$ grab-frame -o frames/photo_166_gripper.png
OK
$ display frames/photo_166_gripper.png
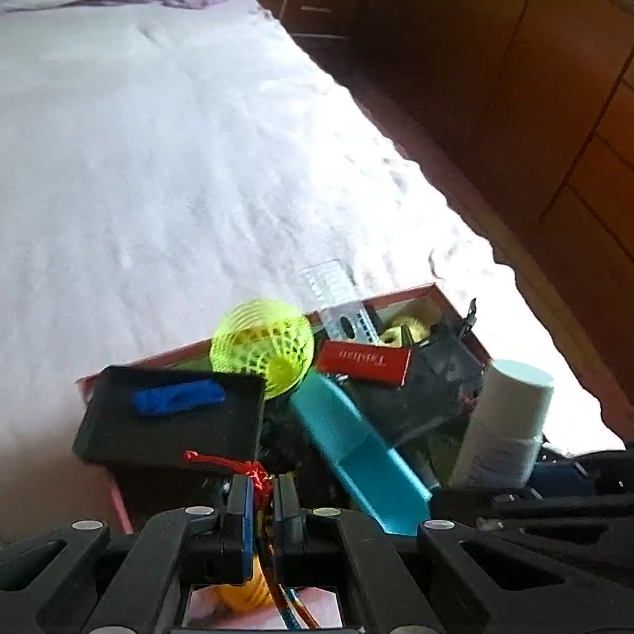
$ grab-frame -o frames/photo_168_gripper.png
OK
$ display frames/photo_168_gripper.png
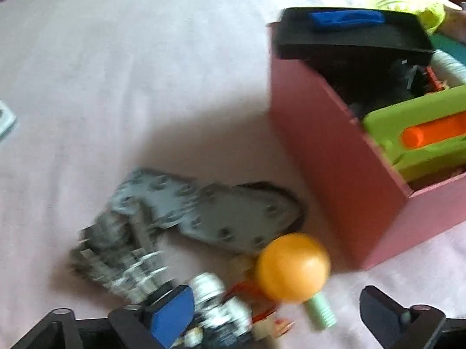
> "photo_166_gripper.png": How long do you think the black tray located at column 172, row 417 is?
3.9 inches
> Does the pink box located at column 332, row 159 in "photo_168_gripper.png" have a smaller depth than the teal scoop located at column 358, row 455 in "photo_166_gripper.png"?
yes
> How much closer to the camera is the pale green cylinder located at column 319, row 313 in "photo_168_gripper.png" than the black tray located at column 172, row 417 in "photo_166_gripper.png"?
3.1 inches
